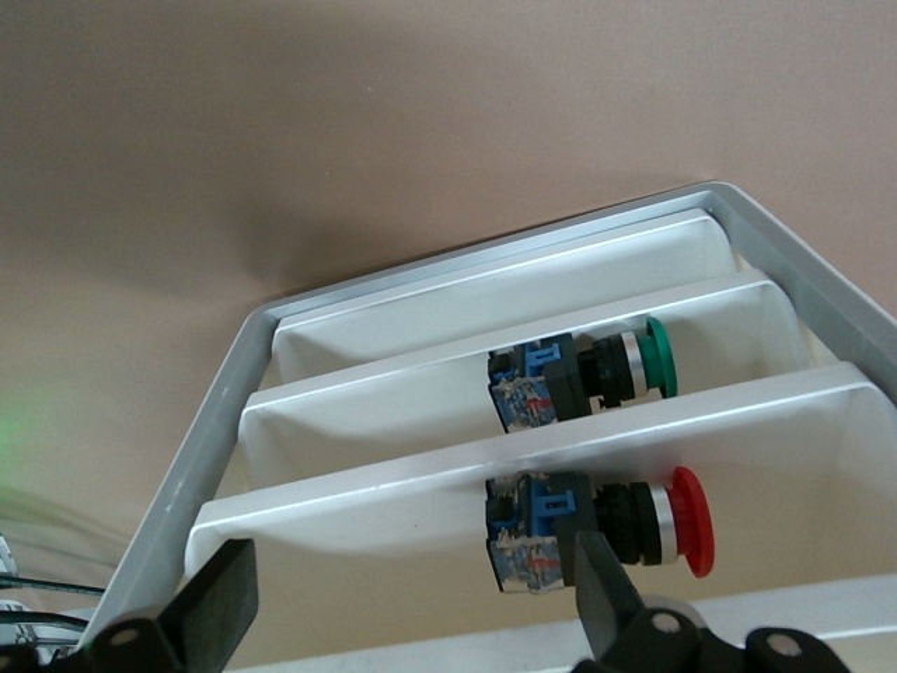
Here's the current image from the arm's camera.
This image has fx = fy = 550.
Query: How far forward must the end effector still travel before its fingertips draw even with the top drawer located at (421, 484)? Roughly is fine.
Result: Roughly 3 centimetres
